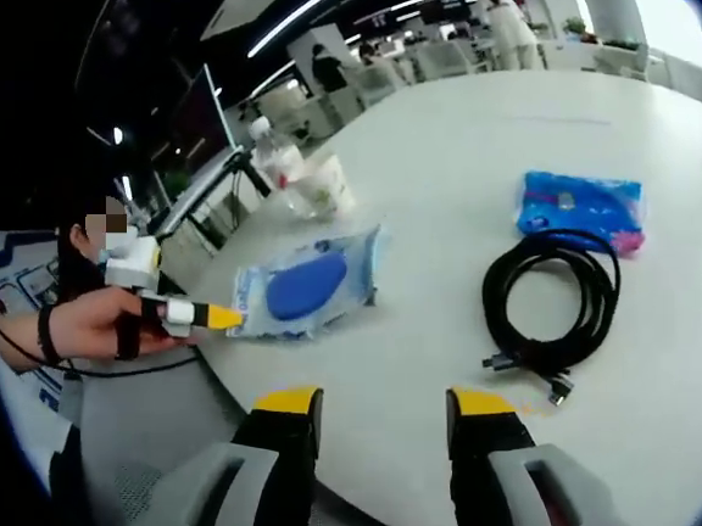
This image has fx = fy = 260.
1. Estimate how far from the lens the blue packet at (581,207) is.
That's 165 millimeters.
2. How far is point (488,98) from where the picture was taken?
The camera is 472 millimeters from point (488,98).
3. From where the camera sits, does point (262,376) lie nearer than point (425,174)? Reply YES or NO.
YES
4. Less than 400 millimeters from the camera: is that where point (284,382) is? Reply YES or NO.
YES
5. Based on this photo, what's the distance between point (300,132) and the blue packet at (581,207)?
My estimate is 4353 millimeters.
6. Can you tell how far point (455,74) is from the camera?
I'd say 1960 millimeters.
